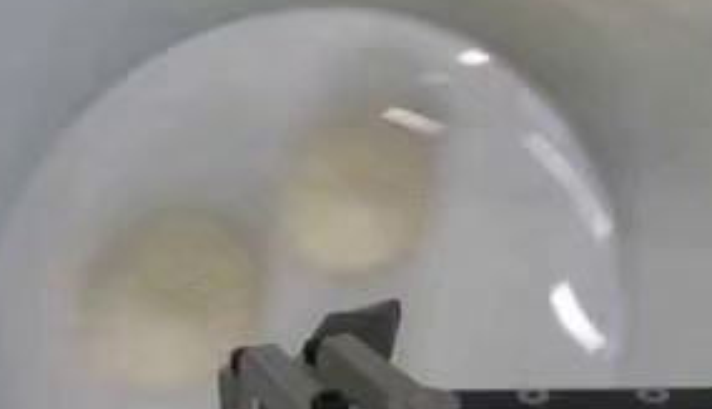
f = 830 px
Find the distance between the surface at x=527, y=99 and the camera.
I'd say 0.432 meters.
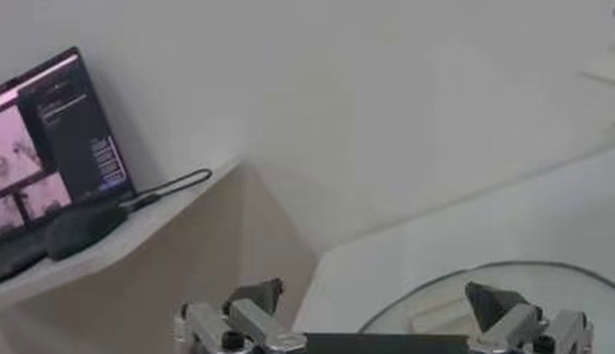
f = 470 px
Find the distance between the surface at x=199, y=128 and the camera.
I'd say 0.788 meters.
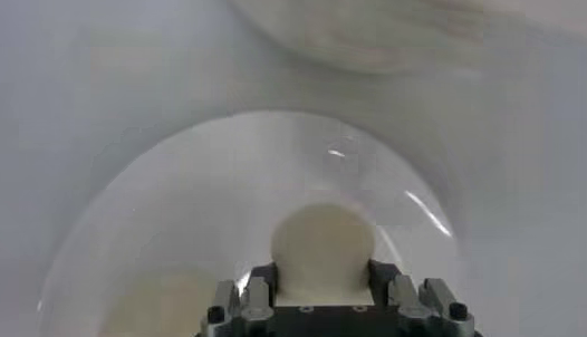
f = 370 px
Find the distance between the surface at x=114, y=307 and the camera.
I'd say 0.245 meters.
